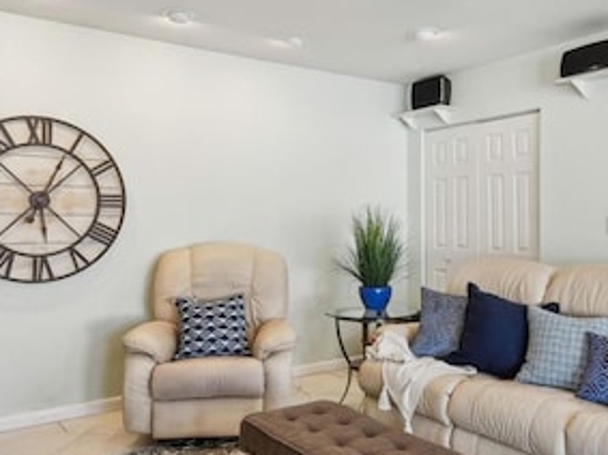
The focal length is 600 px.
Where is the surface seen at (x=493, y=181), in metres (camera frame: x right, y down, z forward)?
(1.44, -0.35, 4.45)

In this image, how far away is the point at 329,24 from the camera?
3647mm

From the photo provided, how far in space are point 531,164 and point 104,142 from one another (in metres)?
2.89

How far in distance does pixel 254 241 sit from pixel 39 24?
1958mm

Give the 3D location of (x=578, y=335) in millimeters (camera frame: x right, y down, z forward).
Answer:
(1291, 505, 2721)

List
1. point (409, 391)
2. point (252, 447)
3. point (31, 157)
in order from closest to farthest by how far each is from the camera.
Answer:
point (252, 447)
point (409, 391)
point (31, 157)

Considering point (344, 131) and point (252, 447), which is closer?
point (252, 447)

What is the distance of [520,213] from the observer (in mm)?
4238

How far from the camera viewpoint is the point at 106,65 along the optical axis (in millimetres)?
3928

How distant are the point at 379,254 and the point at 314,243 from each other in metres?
0.68

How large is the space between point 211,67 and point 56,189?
4.44ft

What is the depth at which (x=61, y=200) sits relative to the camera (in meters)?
3.77

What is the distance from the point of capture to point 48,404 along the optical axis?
149 inches

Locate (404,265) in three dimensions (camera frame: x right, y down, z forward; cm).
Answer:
(90, 33, 519)

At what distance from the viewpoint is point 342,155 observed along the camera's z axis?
493 cm

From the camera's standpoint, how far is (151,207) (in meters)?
4.10

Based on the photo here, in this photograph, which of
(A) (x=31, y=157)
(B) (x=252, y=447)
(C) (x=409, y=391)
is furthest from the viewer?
(A) (x=31, y=157)

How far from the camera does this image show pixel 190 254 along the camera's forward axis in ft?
13.2

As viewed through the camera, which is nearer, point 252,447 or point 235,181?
point 252,447

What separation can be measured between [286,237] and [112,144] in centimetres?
143

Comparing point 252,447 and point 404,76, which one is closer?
point 252,447

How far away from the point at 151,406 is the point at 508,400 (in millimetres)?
1826

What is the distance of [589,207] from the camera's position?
3731mm
